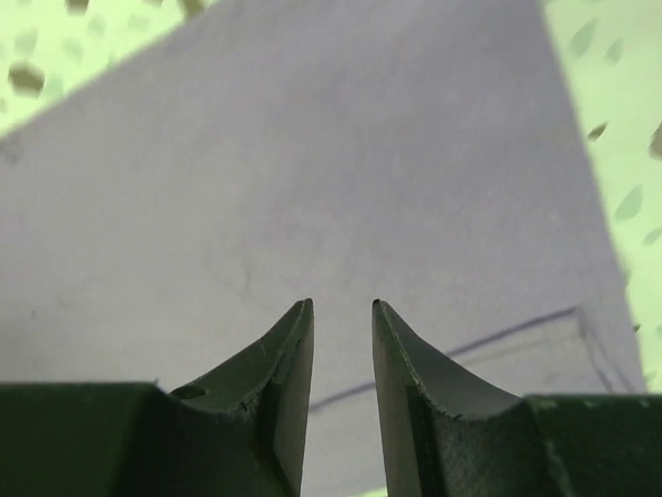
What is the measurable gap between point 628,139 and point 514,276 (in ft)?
0.308

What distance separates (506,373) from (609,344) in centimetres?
6.7

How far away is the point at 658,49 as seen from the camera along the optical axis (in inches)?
7.81

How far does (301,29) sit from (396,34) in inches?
1.86

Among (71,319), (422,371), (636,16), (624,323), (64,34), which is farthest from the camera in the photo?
(71,319)

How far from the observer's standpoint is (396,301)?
283mm

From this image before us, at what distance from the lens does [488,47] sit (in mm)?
210

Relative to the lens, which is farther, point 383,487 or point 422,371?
point 383,487

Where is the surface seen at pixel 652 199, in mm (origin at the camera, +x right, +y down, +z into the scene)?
(172, -26, 228)

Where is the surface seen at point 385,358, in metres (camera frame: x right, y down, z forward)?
(0.013, 0.026, 0.103)

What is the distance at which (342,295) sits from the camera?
11.33 inches

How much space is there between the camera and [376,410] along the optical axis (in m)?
0.330

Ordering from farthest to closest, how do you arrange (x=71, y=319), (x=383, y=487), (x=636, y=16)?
(x=383, y=487)
(x=71, y=319)
(x=636, y=16)

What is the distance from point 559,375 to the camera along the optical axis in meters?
0.289

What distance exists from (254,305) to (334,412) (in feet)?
0.358

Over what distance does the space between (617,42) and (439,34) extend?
82 mm

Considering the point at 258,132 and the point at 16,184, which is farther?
the point at 16,184

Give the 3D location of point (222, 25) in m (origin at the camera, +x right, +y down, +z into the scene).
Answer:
(-0.055, -0.113, 0.225)

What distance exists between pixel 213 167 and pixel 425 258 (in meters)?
0.137

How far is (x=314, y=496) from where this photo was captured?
391mm

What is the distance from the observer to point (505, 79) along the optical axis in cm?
21.5

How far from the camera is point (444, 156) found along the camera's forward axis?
0.237 meters
